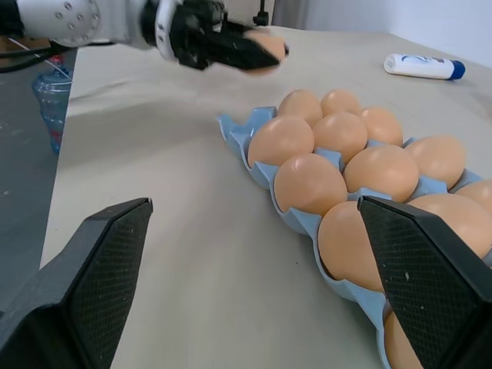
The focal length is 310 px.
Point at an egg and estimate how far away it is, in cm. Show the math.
Position in the image: (308, 184)
Endpoints: (275, 180), (345, 187)
Size in pixels = √((345 - 275)² + (187 - 180)²) = 70 px
Real size ≈ 4.1 cm
Distance from the camera = focal length × real size / size in pixels = 310 × 4.1 / 70 = 18.2 cm
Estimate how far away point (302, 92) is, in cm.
26.3
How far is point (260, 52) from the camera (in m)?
0.260
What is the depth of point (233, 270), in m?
0.171
